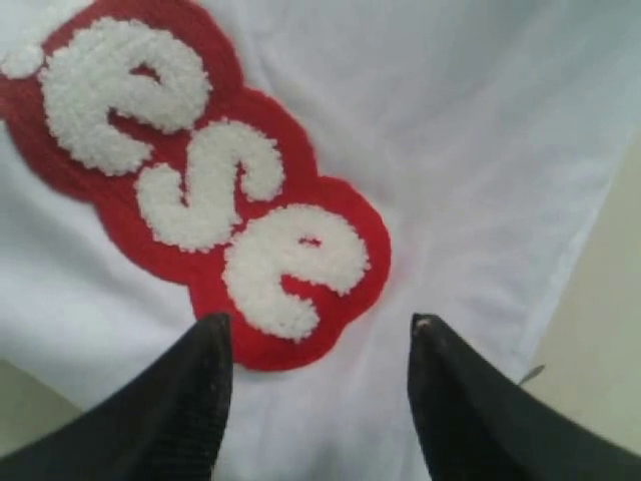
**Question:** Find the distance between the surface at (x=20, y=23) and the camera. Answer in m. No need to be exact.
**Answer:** Around 0.14 m

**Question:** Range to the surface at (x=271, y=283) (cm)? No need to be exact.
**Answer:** Around 15 cm

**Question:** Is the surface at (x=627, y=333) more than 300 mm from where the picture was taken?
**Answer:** No

